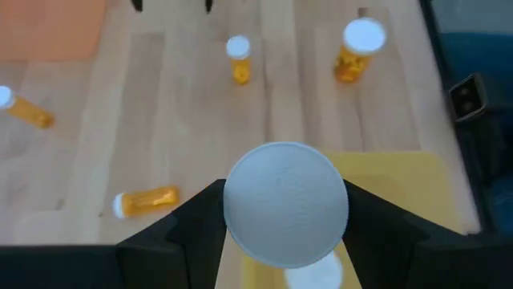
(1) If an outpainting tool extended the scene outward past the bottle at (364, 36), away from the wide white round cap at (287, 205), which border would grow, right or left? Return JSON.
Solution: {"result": "right"}
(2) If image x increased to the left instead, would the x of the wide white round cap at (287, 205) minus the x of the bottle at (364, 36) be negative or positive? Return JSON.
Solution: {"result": "positive"}
